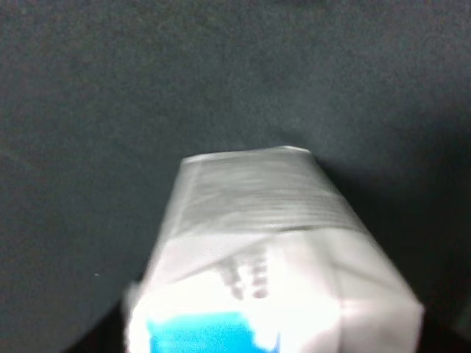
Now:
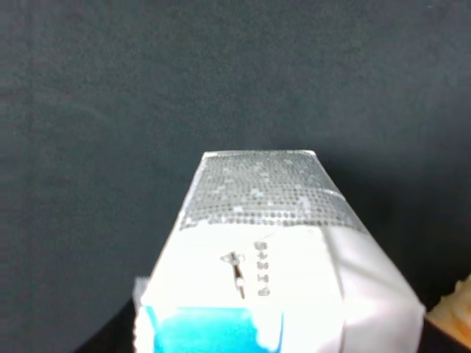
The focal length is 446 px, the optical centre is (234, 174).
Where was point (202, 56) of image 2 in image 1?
[190, 93]
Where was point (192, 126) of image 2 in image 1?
[167, 189]
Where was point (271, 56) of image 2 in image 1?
[293, 103]
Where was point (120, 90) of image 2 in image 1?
[64, 129]
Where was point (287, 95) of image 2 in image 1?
[309, 159]
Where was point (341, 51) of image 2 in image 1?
[395, 105]
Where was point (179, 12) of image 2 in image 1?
[161, 25]
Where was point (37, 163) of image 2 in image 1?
out of view
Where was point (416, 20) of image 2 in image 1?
out of view
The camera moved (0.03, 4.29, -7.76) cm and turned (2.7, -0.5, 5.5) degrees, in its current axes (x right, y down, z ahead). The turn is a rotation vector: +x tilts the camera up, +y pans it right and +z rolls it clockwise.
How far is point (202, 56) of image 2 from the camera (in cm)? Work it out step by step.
Match in image 1: (190, 93)
Lens distortion: small
Without the rotation = (190, 93) rotated by (-2.7, 0.5, -5.5) degrees = (188, 119)
Shift in y = 119 - 56 = 63 px
Pixels from centre = 119 - 174 = -55 px
Depth = (focal length * move down - pixels from centre * move ahead) / shift = (446 * 4.29 - (-55) * (-7.76)) / 63 = (1913.34 - 426.8) / 63 = 1486.54 / 63 = 23.6 cm
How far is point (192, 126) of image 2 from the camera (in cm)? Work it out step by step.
Match in image 1: (167, 189)
Lens distortion: small
Without the rotation = (167, 189) rotated by (-2.7, 0.5, -5.5) degrees = (174, 216)
Shift in y = 216 - 126 = 90 px
Pixels from centre = 216 - 174 = 42 px
Depth = (focal length * move down - pixels from centre * move ahead) / shift = (446 * 4.29 - 42 * (-7.76)) / 90 = (1913.34 - (-325.92)) / 90 = 2239.26 / 90 = 24.9 cm
